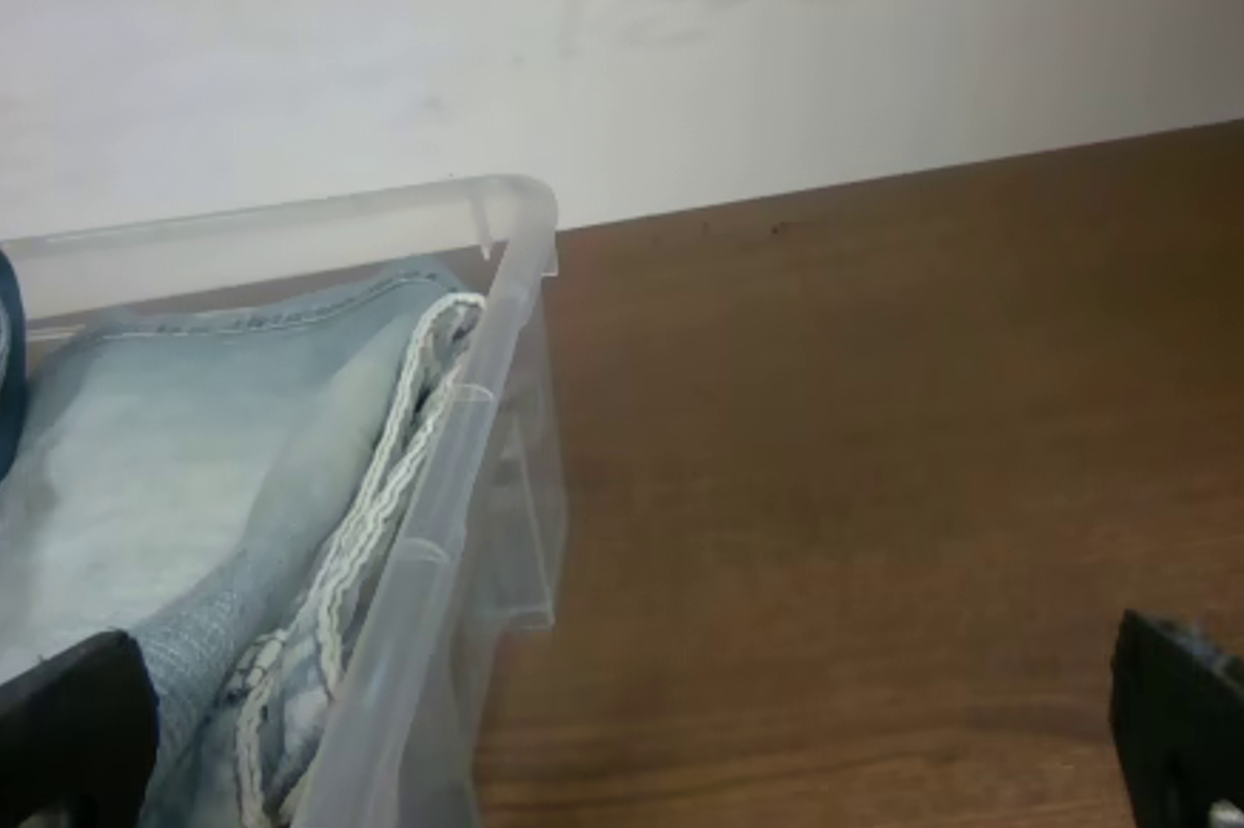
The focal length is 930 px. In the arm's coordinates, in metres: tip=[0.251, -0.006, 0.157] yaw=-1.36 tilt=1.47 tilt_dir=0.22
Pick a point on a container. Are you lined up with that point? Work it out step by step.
Container: at (377, 758)
Going straight down, the gripper lands: below the image
Error right in the image ≈ -0.038 m
Error up in the image ≈ 0.022 m
Image right, in the arm's axes = (cos(yaw), sin(yaw)) = (cos(-1.36), sin(-1.36)) = (0.209, -0.978)
Image up, in the arm's axes = (-sin(yaw), cos(yaw)) = (0.978, 0.209)
Move = error right * image right + error up * image up = -0.038 * (0.209, -0.978) + 0.022 * (0.978, 0.209) = (0.014, 0.042) m
New position = tip + move = (0.251, -0.006) + (0.014, 0.042) = (0.265, 0.036) m
Length of the move = sqrt(0.014^2 + 0.042^2) = 0.044 m
Lined up (within 0.02 m)? 0.044 >= 0.02, so no
